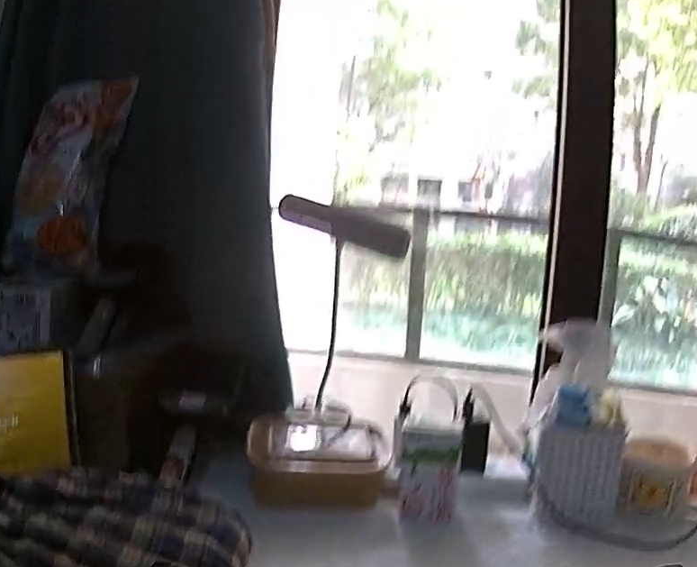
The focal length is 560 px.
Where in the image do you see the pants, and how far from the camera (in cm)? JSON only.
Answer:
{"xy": [100, 563], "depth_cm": 36.6}

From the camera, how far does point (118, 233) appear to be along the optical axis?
0.763m

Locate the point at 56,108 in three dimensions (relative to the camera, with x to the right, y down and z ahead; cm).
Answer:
(-44.8, -29.0, 73.6)

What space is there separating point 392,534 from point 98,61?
2.570ft

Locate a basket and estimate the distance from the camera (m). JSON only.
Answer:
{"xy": [582, 473], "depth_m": 0.528}

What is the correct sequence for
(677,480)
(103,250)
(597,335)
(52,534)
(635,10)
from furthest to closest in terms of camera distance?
(635,10) > (103,250) > (597,335) > (677,480) > (52,534)

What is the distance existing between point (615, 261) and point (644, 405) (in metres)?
0.589

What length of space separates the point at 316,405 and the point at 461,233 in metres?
1.524

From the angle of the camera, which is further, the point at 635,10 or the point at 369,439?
the point at 635,10

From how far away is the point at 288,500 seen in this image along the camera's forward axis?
1.892 feet

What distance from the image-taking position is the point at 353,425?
25.78 inches

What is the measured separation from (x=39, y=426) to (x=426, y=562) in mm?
453

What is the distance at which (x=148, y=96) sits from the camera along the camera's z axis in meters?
0.749

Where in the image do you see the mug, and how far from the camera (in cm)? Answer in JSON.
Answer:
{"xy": [663, 487], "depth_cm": 50.5}

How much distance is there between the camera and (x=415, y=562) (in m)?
0.478

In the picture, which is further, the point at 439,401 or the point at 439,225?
the point at 439,225

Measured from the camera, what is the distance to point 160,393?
0.644 metres

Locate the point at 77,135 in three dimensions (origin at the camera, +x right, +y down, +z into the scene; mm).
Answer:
(-389, -230, 711)

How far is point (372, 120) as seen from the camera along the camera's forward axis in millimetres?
1993

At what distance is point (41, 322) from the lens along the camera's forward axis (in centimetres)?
61.7
